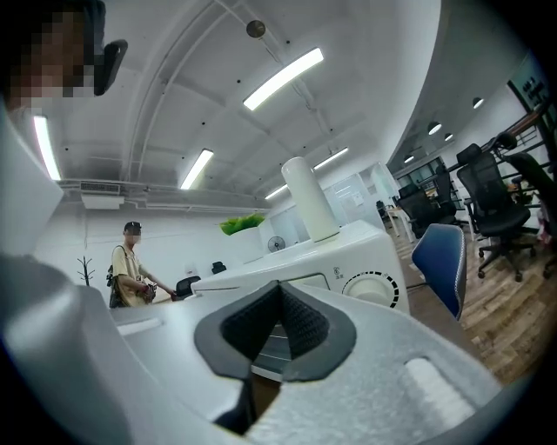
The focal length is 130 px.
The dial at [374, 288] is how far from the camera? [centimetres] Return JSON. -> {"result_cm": 10.2}
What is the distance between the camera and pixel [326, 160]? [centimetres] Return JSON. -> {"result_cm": 372.7}
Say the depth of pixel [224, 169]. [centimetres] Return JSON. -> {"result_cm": 370.4}
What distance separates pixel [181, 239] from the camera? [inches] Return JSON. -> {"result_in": 116.8}
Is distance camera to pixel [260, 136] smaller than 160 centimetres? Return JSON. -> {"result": false}
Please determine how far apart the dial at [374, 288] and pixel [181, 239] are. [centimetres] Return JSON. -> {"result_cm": 393.8}
